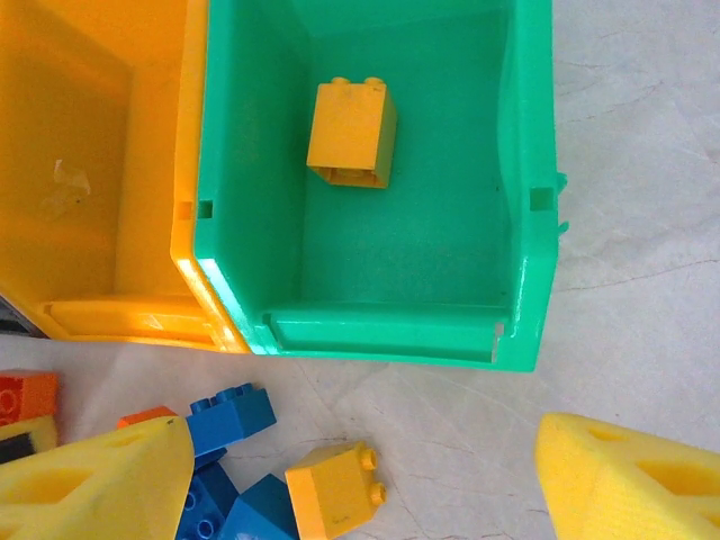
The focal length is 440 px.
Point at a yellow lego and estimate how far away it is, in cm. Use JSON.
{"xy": [338, 489], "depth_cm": 19.4}
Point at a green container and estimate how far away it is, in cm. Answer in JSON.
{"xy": [383, 332], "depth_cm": 17.5}
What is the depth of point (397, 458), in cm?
21.1
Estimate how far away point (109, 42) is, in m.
0.245
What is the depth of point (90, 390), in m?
0.270
